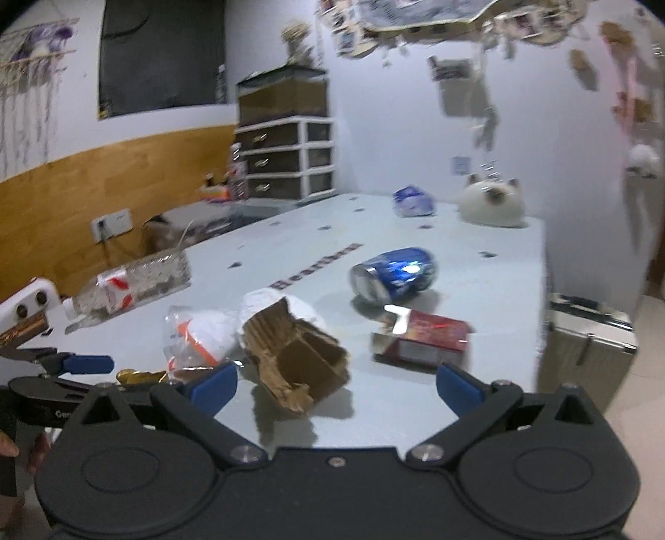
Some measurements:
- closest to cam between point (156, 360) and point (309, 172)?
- Point (156, 360).
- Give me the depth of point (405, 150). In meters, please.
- 0.935 m.
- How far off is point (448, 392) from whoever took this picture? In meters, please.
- 0.118 m.
